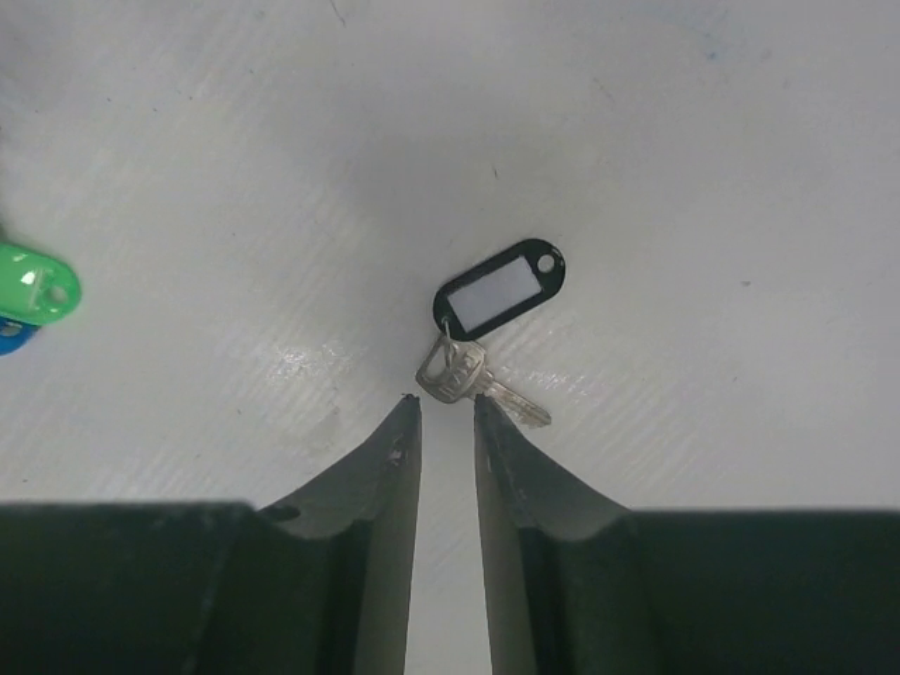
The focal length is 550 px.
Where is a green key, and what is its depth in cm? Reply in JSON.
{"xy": [38, 287], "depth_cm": 17.3}
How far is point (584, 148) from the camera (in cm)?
18.1
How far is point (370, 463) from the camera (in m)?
0.097
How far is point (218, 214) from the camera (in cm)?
17.7
